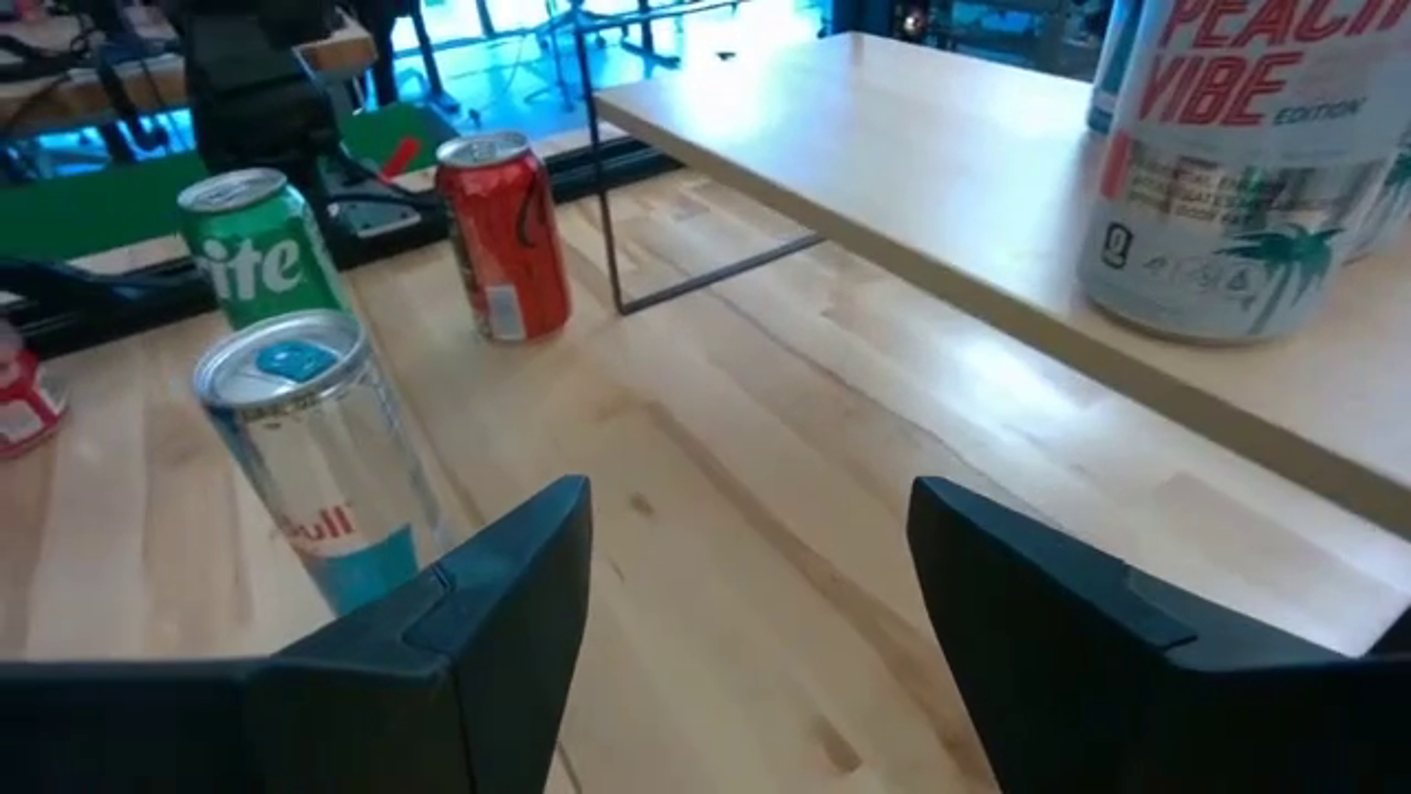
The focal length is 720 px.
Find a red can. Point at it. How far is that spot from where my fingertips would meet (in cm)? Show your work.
Where the fingertips would meet: pixel (774, 515), depth ~ 10.9 cm
Red can: pixel (501, 230), depth ~ 41.7 cm
Forward = object depth - fingertip depth = 41.7 - 10.9 = 30.8 cm
Right of the fingertips ~ -12.9 cm
Down from the fingertips ~ -11.3 cm
Straight-line distance = sqrt(forward**2 + right**2 + down**2) = sqrt(30.8**2 + (-12.9)**2 + (-11.3)**2) = 35.3 cm
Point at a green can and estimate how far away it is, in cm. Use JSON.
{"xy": [259, 248], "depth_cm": 38.4}
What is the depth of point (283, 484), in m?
0.23
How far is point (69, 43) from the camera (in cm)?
131.6
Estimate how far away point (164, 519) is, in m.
0.36
